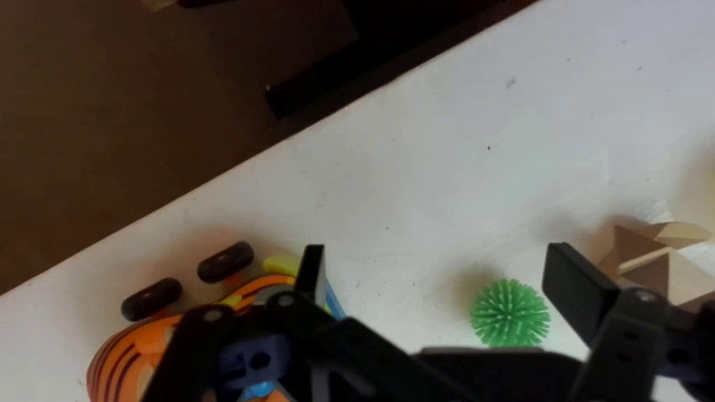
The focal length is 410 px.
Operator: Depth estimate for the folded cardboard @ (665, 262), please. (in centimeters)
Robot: It's roughly 19.1 centimeters from the lens.
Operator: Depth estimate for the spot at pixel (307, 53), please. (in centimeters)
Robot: It's roughly 105.2 centimeters from the lens.
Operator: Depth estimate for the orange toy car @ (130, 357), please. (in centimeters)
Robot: It's roughly 17.0 centimeters from the lens.
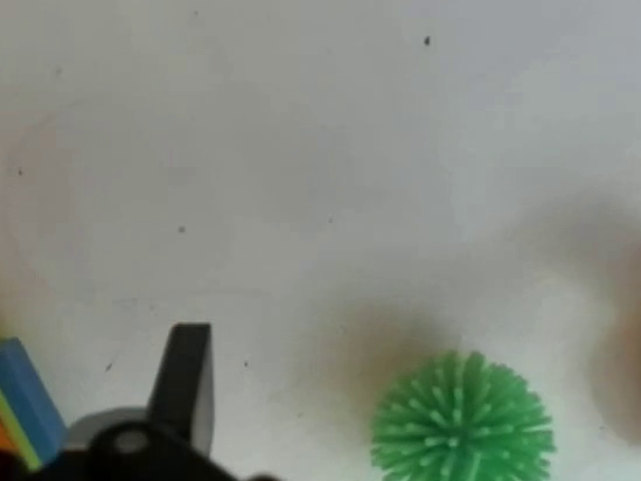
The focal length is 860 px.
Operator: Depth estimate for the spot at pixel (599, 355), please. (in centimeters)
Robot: It's roughly 21.2 centimeters from the lens.
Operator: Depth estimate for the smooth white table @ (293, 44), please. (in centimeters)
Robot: It's roughly 19.6 centimeters from the lens.
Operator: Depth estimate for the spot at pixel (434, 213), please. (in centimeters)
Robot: It's roughly 20.3 centimeters from the lens.
